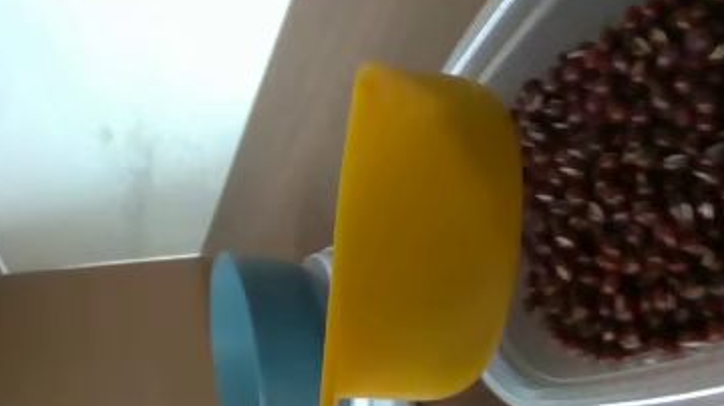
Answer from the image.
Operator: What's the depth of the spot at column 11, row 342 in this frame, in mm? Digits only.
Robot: 1141
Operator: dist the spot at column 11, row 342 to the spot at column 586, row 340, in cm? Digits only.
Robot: 119.6
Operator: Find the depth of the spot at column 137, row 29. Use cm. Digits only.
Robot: 63.0
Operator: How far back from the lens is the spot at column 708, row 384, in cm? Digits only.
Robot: 13.0
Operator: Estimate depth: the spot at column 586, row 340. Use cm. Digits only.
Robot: 19.7
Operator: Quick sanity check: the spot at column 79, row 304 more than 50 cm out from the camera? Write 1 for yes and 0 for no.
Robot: 1
